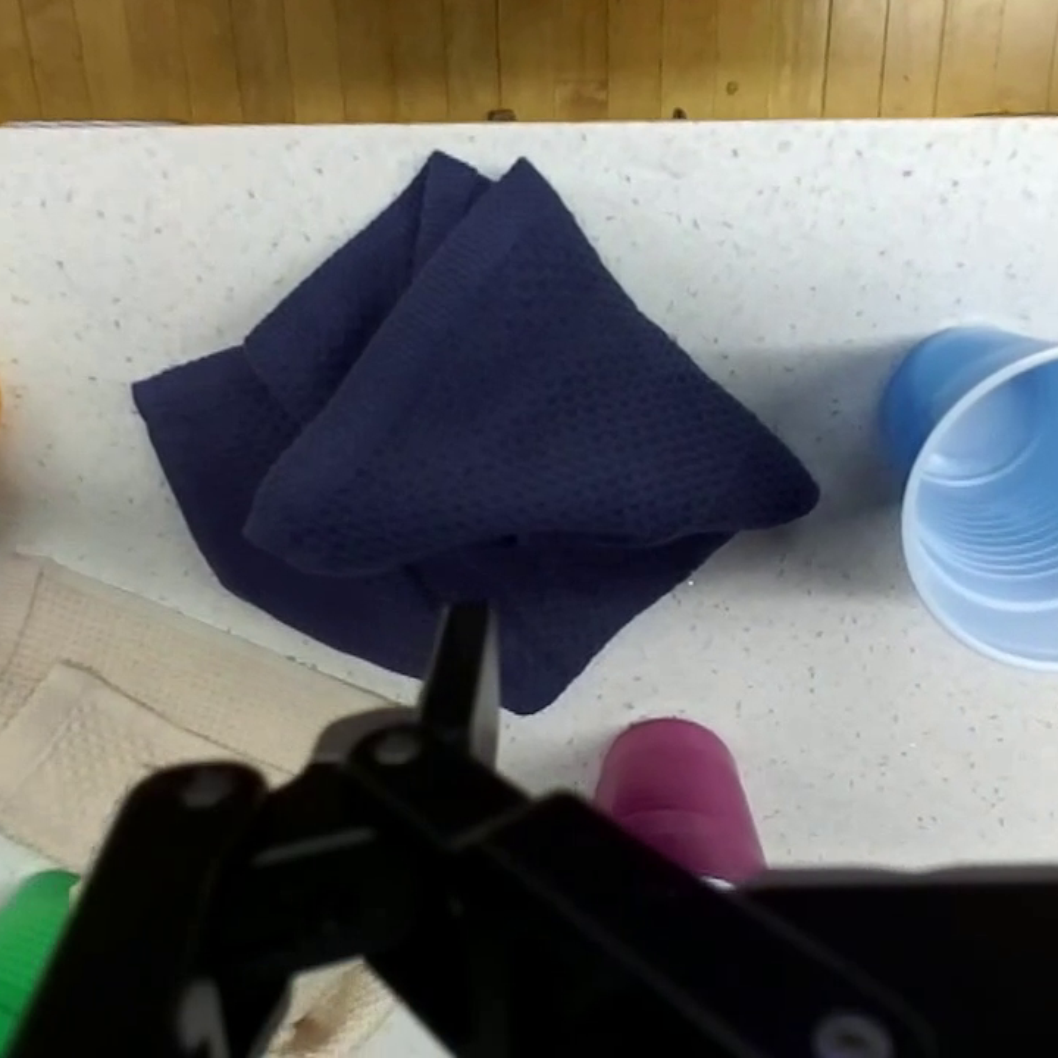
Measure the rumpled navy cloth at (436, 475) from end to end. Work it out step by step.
Physical size ≈ 18.4 cm
Edge pixels: (264, 609), (644, 315)
Apparent size = √((644 − 264)² + (609 − 315)²) = 480 px
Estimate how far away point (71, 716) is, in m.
0.43
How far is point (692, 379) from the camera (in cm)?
37.0
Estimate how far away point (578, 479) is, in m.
0.35
